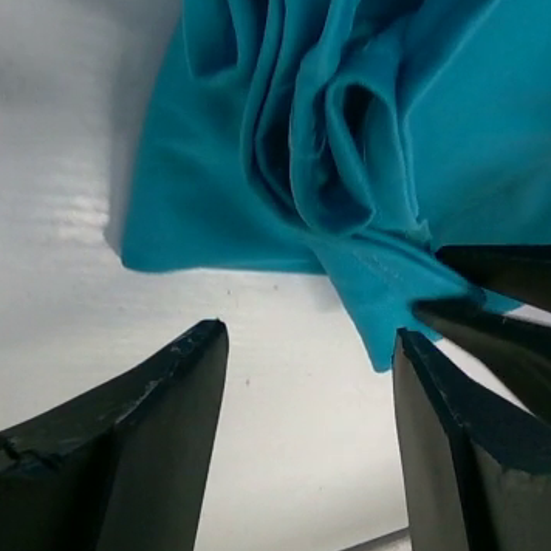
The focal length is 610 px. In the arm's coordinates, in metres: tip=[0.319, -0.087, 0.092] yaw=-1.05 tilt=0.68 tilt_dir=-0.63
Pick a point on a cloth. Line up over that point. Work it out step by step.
Cloth: pixel (342, 47)
Spot straight below the gripper: (187, 217)
Error right in the picture ~ 0.020 m
Error up in the picture ~ 0.063 m
Picture right, in the arm's axes = (cos(yaw), sin(yaw)) = (cos(-1.05), sin(-1.05)) = (0.498, -0.867)
Picture up, in the arm's axes = (-sin(yaw), cos(yaw)) = (0.867, 0.498)
Move = error right * picture right + error up * picture up = 0.020 * (0.498, -0.867) + 0.063 * (0.867, 0.498) = (0.065, 0.014) m
Target = tip + move = (0.319, -0.087) + (0.065, 0.014) = (0.384, -0.073) m
Length of the move = sqrt(0.065**2 + 0.014**2) = 0.066 m
Lined up before moving (within 0.02 m)? 0.066 >= 0.02, so no
